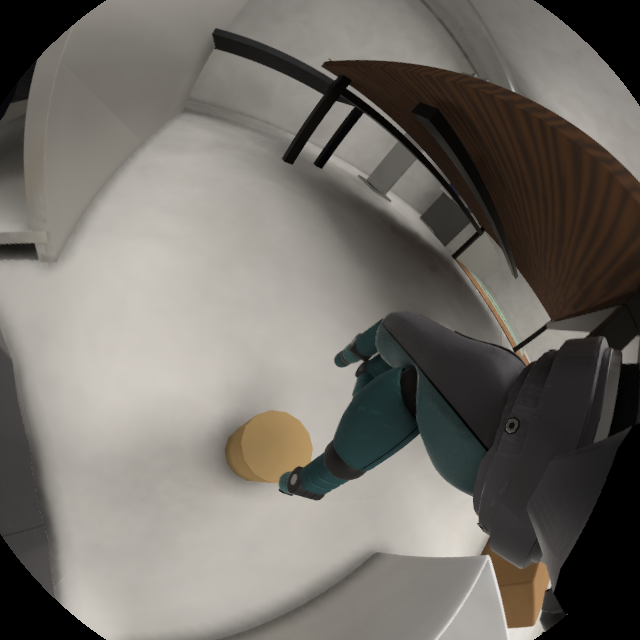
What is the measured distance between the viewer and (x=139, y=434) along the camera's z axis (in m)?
0.219

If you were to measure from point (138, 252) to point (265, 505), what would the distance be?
20.51 inches

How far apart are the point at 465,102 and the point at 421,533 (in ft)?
3.876

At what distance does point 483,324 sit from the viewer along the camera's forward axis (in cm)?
178.4

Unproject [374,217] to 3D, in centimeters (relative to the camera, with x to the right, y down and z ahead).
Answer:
(39.6, -74.6, 154.5)

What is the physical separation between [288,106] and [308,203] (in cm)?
264.7

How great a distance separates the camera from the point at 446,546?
0.320m

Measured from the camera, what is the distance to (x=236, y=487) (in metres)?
0.253

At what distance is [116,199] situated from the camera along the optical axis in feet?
1.278

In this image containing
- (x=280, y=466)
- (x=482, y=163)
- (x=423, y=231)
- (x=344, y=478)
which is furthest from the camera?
(x=423, y=231)

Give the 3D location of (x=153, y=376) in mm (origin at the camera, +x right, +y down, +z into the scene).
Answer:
(-249, 84, 278)

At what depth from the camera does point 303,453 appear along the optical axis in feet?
0.804

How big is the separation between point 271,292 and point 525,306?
6.622m

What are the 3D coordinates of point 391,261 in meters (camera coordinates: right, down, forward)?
(0.368, -0.301, 1.129)

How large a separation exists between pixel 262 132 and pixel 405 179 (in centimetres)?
328.0

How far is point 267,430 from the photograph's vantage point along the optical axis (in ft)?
0.788

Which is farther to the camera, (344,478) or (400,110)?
(400,110)

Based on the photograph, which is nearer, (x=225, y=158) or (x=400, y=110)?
(x=225, y=158)

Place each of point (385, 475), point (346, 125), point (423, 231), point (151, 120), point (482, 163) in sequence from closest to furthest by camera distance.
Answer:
point (385, 475) → point (151, 120) → point (482, 163) → point (346, 125) → point (423, 231)

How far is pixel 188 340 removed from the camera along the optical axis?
1.132 feet

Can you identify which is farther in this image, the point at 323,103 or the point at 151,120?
the point at 323,103

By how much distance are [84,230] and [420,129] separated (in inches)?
68.86

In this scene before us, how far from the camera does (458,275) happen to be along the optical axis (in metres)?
2.417
